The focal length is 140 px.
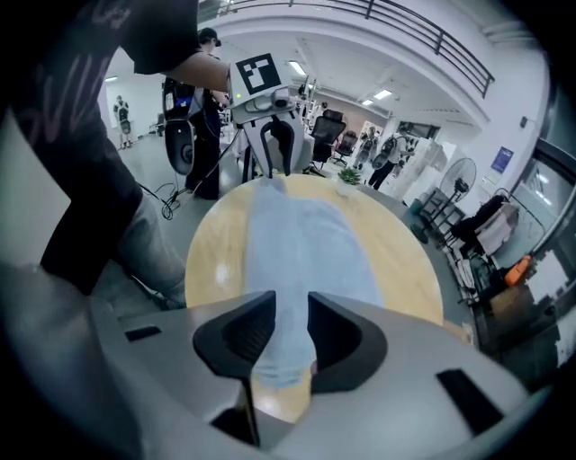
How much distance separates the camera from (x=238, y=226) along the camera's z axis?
0.236m

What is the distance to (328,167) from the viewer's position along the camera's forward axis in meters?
3.226

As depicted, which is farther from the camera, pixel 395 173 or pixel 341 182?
pixel 395 173

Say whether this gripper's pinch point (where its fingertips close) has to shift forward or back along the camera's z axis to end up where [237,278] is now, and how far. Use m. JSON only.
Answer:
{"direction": "forward", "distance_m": 0.068}

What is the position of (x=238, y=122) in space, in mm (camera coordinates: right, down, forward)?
(-84, -160, 170)

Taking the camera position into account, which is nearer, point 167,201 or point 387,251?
point 387,251

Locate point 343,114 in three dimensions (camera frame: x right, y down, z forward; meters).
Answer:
(0.742, -1.653, 1.589)

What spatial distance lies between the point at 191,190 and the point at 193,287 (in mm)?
1747

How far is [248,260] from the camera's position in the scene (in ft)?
0.650

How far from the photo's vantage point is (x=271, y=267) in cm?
19.8

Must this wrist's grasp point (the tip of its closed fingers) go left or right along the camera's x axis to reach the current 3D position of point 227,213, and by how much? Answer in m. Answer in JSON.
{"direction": "left", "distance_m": 0.122}

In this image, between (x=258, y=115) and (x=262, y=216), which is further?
(x=262, y=216)

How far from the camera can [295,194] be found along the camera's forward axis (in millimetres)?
347

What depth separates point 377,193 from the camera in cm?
265.6

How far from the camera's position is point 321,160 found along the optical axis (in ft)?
5.844

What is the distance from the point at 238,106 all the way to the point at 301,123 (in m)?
0.108

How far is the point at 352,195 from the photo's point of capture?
427 millimetres

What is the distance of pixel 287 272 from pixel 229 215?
15.6 cm

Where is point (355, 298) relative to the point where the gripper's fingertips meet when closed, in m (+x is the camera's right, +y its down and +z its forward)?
(0.106, 0.060, 0.081)

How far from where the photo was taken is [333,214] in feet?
1.057

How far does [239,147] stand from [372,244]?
1074 mm

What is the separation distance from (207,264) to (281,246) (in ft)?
0.389

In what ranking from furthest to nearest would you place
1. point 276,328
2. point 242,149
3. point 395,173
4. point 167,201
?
1. point 395,173
2. point 167,201
3. point 242,149
4. point 276,328

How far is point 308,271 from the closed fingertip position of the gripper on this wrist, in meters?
0.104

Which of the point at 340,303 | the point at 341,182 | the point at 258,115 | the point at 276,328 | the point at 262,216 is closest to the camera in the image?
the point at 340,303

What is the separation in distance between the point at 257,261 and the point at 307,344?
132 mm

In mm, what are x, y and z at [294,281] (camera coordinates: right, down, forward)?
(3, 81, 190)
